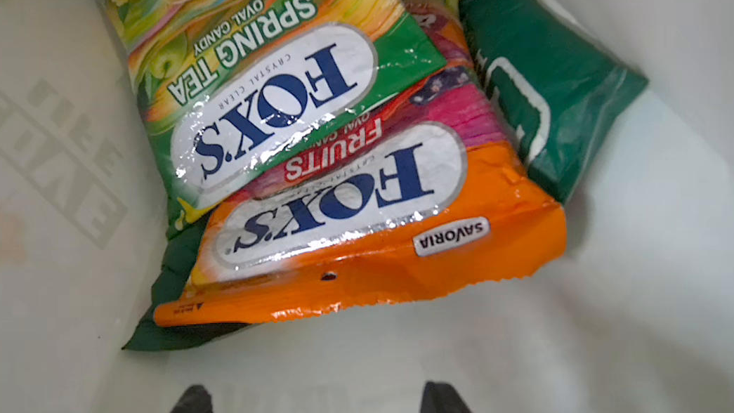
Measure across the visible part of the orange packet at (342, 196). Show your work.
Physical span ~ 12.4 cm
Endpoints: (190, 272), (498, 120)
Span in pixels = sqrt((498 - 190)**2 + (272 - 120)**2) = 343 px
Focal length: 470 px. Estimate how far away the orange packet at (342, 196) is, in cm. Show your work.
Depth = focal length * physical span / span in pixels = 470 * 12.4 / 343 = 17.0 cm
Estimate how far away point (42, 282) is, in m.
0.162
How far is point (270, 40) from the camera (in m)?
0.199
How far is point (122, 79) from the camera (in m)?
0.242
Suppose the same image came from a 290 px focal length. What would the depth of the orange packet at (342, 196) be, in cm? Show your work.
Depth = focal length * physical span / span in pixels = 290 * 12.4 / 343 = 10.5 cm
